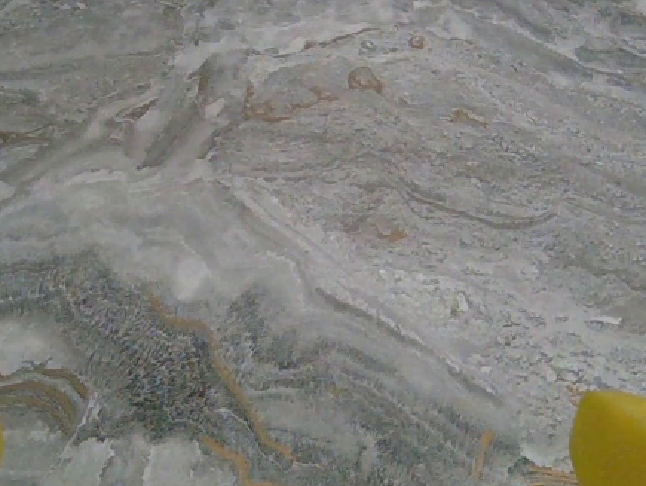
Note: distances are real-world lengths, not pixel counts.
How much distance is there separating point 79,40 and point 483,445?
0.217 m

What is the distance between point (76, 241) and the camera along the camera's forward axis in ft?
0.599

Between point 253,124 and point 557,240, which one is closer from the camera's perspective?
point 557,240

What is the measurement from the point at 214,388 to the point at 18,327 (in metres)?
0.062

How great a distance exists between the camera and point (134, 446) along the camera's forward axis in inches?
5.90

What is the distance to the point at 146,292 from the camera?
174 millimetres

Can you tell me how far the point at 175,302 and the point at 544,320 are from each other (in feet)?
0.357

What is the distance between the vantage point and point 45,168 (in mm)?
198

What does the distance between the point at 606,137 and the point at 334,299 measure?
12.3 cm

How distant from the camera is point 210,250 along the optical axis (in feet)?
0.605

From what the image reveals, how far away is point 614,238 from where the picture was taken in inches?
7.74

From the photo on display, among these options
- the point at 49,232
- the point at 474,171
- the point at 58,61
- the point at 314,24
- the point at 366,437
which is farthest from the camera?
the point at 314,24

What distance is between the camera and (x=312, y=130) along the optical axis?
0.216 m

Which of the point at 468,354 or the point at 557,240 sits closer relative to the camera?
the point at 468,354

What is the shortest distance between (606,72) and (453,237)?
11.0cm

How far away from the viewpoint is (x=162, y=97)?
0.221 meters

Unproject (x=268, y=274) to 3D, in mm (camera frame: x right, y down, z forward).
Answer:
(-17, 10, 181)

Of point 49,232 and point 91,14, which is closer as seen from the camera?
point 49,232

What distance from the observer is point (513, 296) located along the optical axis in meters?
0.182

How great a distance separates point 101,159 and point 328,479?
13.1cm

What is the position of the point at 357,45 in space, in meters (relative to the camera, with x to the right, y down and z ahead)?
(0.014, -0.084, 0.245)

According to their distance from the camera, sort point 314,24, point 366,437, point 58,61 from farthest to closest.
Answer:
1. point 314,24
2. point 58,61
3. point 366,437

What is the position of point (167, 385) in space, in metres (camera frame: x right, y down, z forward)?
(-0.043, 0.039, 0.159)
